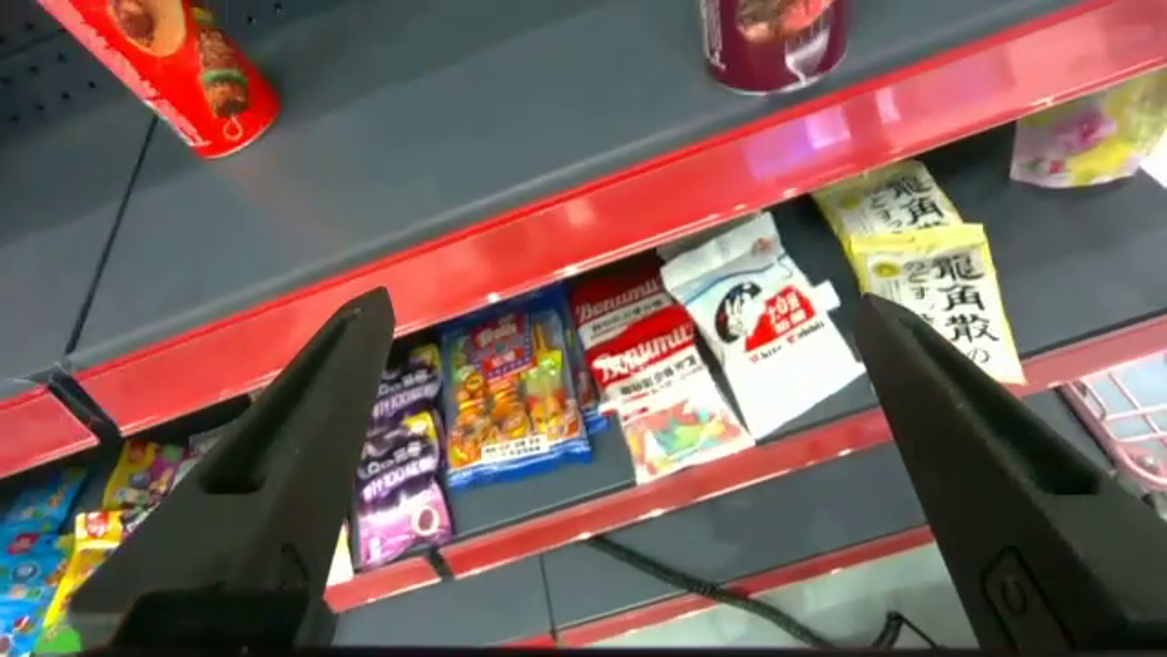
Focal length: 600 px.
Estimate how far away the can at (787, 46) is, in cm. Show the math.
Real size ≈ 6.1 cm
Endpoints: (704, 46), (845, 46)
Apparent size = 845 - 704 = 141 px
Distance = focal length · real size / apparent size = 600 · 6.1 / 141 = 26.0 cm
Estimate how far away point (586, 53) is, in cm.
33.4
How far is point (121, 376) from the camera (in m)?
0.315
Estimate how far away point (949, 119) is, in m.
0.276
